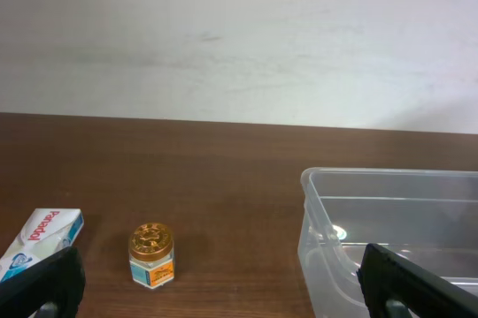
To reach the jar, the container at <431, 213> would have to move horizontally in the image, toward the left.
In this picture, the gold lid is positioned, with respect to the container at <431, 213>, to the left.
